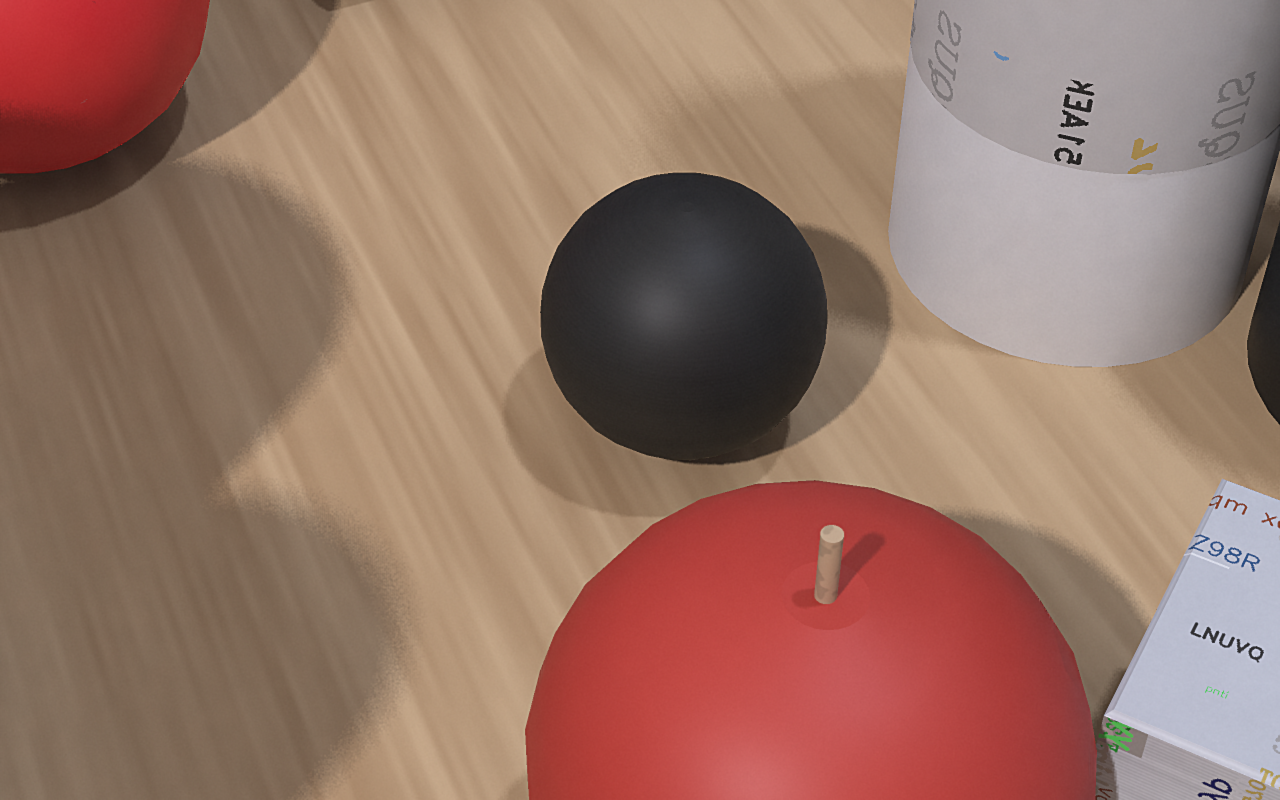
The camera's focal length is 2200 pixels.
Along the viewing direction, how far away is the point at <61, 37>? (Unit: inches) Round it. Reply in plain English. Looks like 14 inches.
Estimate how far from the lens the ball located at <683, 316> is. (Unit: inches) Round it. Reply in plain English. It's about 12 inches away.
What's the depth of the point at <715, 363> in this frame? (Unit: inches) Round it. Reply in plain English. 12 inches, roughly.
I need to know: is the point at <247, 82> nearer the camera than the point at <946, 3> is? (yes/no) no
